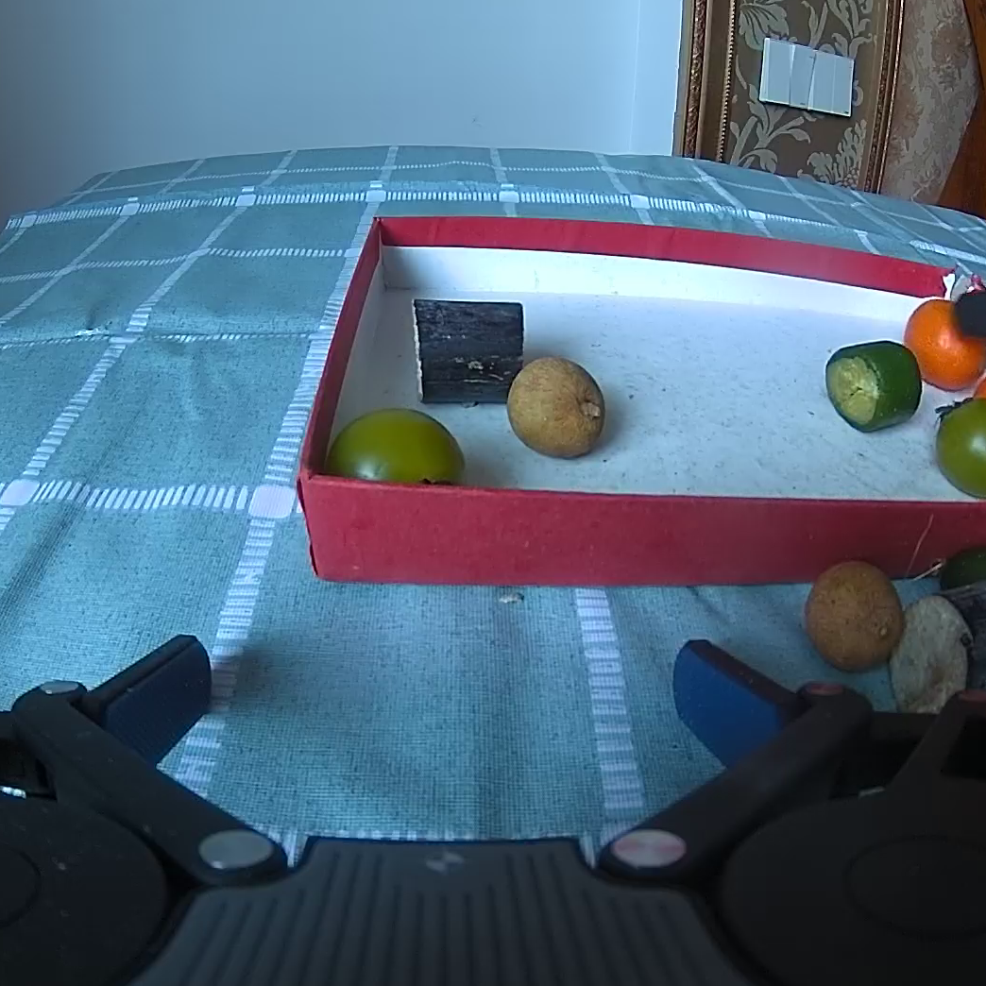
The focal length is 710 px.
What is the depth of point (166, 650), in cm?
12.1
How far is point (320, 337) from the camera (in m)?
0.286
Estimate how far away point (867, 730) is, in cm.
8.1
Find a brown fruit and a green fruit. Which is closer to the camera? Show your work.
Brown fruit: pixel (555, 408), depth ≈ 20.1 cm
Green fruit: pixel (387, 447), depth ≈ 16.8 cm
Compare the depths: 16.8 < 20.1
Closer to the camera: green fruit
